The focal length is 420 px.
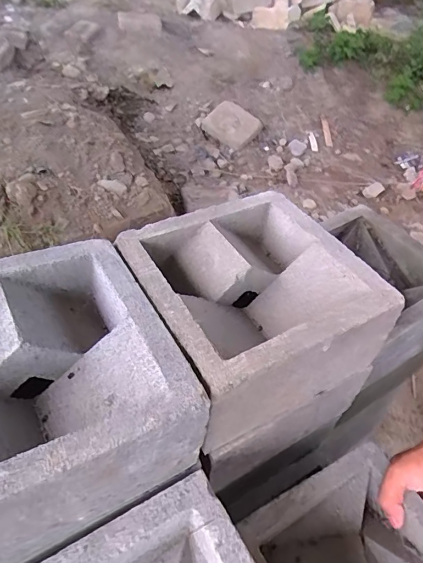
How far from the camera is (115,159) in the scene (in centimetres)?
121.9

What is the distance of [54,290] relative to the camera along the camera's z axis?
0.375m

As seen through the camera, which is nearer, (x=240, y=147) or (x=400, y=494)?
(x=400, y=494)

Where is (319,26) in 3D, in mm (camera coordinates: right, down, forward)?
(563, -1325, 2176)

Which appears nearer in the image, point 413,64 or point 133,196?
point 133,196

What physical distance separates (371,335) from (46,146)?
103.6 cm

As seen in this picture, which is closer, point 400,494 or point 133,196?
point 400,494

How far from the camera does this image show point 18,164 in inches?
40.62

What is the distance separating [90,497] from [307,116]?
6.680ft

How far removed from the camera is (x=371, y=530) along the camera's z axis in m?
0.447

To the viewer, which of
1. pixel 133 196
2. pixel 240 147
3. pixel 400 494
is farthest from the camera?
pixel 240 147

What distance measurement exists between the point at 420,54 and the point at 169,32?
1184 millimetres

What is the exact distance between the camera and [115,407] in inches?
11.87

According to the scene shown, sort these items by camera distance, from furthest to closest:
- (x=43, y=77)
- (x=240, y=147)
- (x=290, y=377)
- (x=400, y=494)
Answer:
1. (x=240, y=147)
2. (x=43, y=77)
3. (x=400, y=494)
4. (x=290, y=377)

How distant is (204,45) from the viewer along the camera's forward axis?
6.468ft

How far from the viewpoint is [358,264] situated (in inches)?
15.73

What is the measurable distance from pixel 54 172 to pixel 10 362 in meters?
0.901

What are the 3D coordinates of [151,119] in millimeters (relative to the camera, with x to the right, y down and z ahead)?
(-243, -662, 1708)

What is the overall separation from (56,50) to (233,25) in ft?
3.267

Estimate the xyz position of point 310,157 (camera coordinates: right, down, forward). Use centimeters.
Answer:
(42.5, -53.3, 179.6)

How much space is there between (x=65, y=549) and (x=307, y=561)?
24.9 cm

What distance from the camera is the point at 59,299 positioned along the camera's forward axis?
0.377 m

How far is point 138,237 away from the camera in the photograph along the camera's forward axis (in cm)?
40.5
